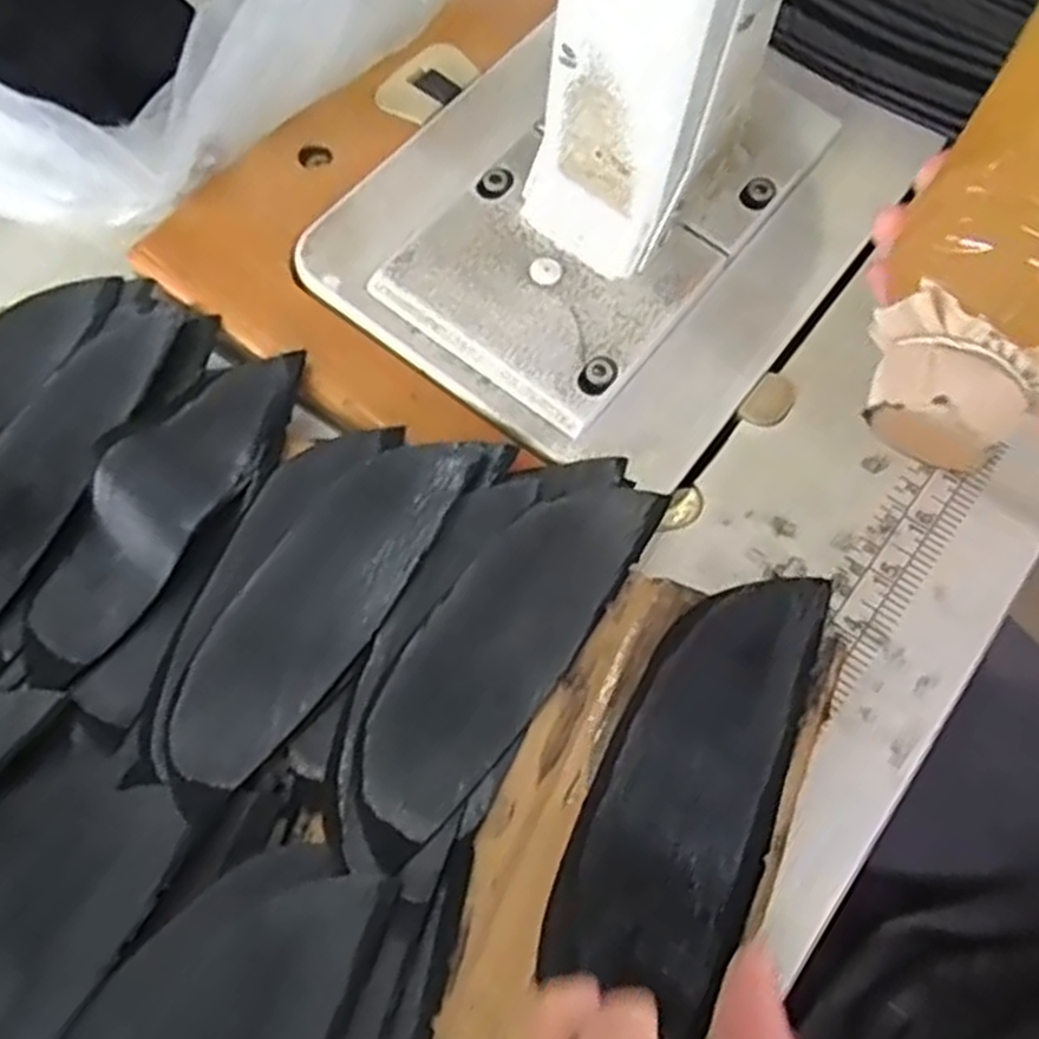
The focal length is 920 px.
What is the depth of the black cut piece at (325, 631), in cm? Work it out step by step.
Edges: (442, 444), (177, 774)
Actual size ≈ 14.3 cm
Apparent size = √((442 − 177)² + (774 − 444)²) = 423 px
Distance = focal length × actual size / apparent size = 920 × 14.3 / 423 = 31.1 cm
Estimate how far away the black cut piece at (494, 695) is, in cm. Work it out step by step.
Edges: (593, 489), (359, 869)
Actual size ≈ 14.7 cm
Apparent size = √((593 − 359)² + (869 − 489)²) = 446 px
Distance = focal length × actual size / apparent size = 920 × 14.7 / 446 = 30.3 cm
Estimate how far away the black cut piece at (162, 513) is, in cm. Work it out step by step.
Edges: (291, 356), (44, 651)
Actual size ≈ 13.5 cm
Apparent size = √((291 − 44)² + (651 − 356)²) = 385 px
Distance = focal length × actual size / apparent size = 920 × 13.5 / 385 = 32.3 cm
